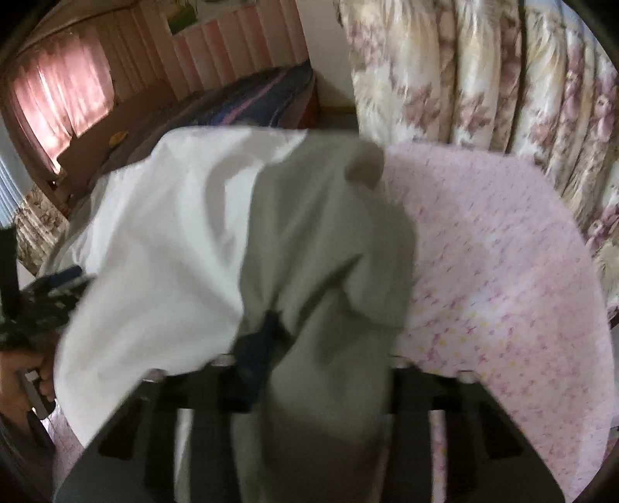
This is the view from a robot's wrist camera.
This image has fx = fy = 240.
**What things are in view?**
Grey and white fabric, bed, curtains, window, black grippers, hand

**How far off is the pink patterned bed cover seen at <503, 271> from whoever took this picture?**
13 centimeters

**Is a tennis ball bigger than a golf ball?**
Yes, a tennis ball is bigger than a golf ball.

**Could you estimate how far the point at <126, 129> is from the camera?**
193 centimeters

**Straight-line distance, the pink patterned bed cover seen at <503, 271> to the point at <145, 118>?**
351 centimeters

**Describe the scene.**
A piece of grey and white cloth is held up by black gripper jaws over a bed with a pink patterned cover. Floral curtains hang behind it, and a curtained window glows at the upper left. A hand and another black device show at the left edge.

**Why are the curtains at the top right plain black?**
They aren't plain black; they are pale with a floral pattern.

